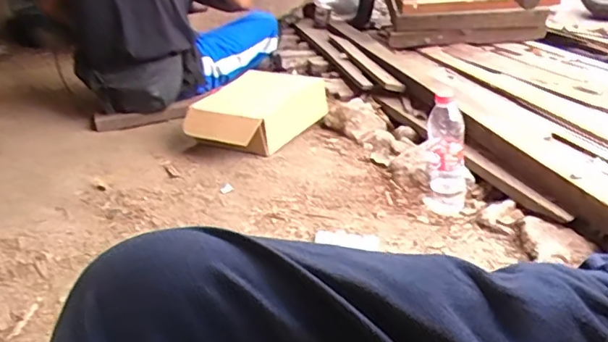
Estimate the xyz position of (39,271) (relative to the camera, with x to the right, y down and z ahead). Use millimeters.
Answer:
(-459, 174, 942)

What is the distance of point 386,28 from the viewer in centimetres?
244.0

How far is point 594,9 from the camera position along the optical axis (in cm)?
220.6

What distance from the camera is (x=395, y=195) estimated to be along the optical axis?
1.10 metres

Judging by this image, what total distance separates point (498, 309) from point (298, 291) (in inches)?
4.70

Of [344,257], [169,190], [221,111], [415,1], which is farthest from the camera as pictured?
[415,1]

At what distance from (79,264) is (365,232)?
51.4 centimetres

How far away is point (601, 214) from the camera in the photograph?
86.7cm

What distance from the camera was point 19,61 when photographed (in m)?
2.16

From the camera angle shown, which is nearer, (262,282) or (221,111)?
(262,282)

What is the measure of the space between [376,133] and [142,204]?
1.918 feet

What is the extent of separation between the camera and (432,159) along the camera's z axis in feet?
3.67

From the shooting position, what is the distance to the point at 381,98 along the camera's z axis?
1506 millimetres

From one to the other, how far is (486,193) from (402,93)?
525 mm

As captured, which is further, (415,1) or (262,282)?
(415,1)

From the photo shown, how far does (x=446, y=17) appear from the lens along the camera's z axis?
1.96m

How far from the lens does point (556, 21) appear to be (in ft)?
6.99

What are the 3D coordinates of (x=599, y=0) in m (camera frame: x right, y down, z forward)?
(1.201, -0.693, 2.205)

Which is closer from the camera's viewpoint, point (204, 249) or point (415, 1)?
point (204, 249)

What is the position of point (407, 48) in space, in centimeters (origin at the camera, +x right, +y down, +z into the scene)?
(36.5, -43.1, 190.8)

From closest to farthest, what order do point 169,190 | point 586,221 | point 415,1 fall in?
1. point 586,221
2. point 169,190
3. point 415,1

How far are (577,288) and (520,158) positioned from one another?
2.357 ft

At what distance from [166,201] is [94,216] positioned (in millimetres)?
145
